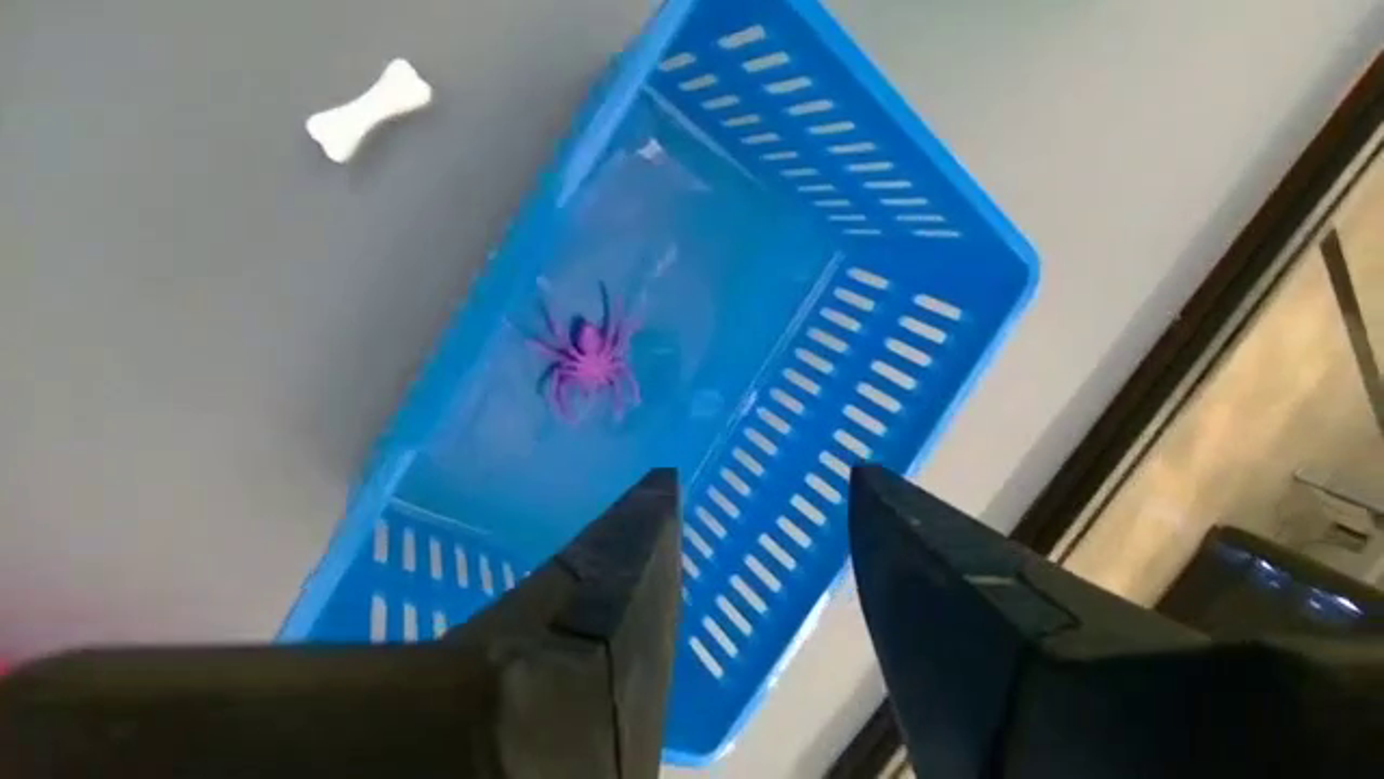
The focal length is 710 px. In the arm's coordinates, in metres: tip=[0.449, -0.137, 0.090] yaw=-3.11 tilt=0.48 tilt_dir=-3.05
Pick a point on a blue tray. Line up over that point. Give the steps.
Blue tray: pixel (868, 371)
Spot straight below the gripper: (576, 361)
Error right in the image ≈ 0.072 m
Error up in the image ≈ -0.005 m
Image right, in the arm's axes = (cos(yaw), sin(yaw)) = (cos(-3.11), sin(-3.11)) = (-1.000, -0.032)
Image up, in the arm's axes = (-sin(yaw), cos(yaw)) = (0.032, -1.000)
Move = error right × image right + error up × image up = 0.072 × (-1.000, -0.032) + (-0.005) × (0.032, -1.000) = (-0.072, 0.003) m
Target = tip + move = (0.449, -0.137) + (-0.072, 0.003) = (0.377, -0.134) m
Distance to move = √((-0.072)² + 0.003²) = 0.072 m
Lined up before moving (within 0.02 m)? 0.072 ≥ 0.02, so no
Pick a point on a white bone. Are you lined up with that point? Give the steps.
White bone: pixel (370, 113)
Spot straight below the gripper: (576, 361)
Error right in the image ≈ -0.041 m
Error up in the image ≈ 0.058 m
Image right, in the arm's axes = (cos(yaw), sin(yaw)) = (cos(-3.11), sin(-3.11)) = (-1.000, -0.032)
Image up, in the arm's axes = (-sin(yaw), cos(yaw)) = (0.032, -1.000)
Move = error right × image right + error up × image up = -0.041 × (-1.000, -0.032) + 0.058 × (0.032, -1.000) = (0.043, -0.057) m
Target = tip + move = (0.449, -0.137) + (0.043, -0.057) = (0.492, -0.194) m
Distance to move = √(0.043² + (-0.057)²) = 0.071 m
Lined up (within 0.02 m)? 0.071 ≥ 0.02, so no
